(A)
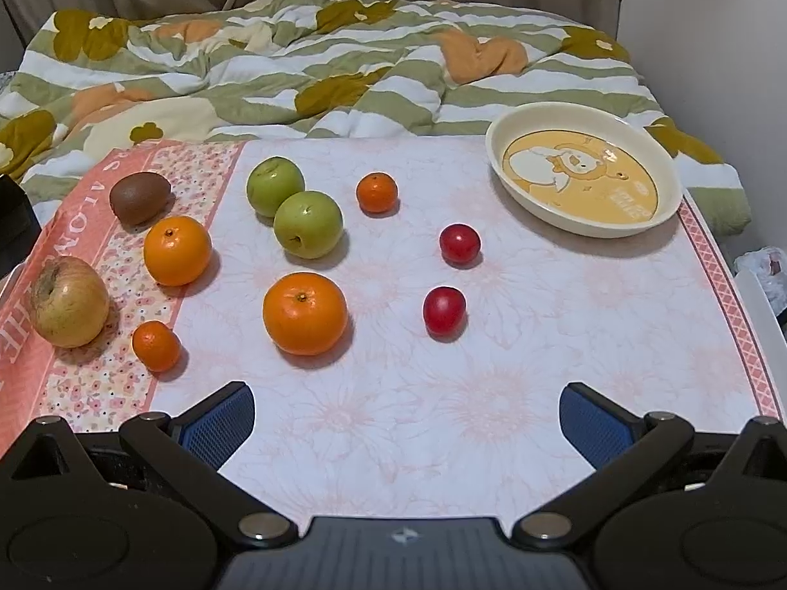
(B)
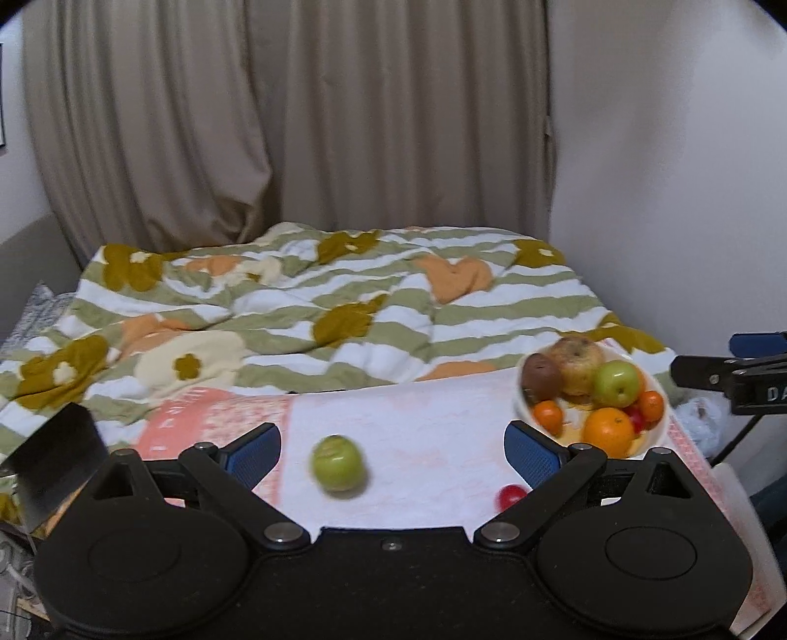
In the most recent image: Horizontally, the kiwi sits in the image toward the right.
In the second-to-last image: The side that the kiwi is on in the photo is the left.
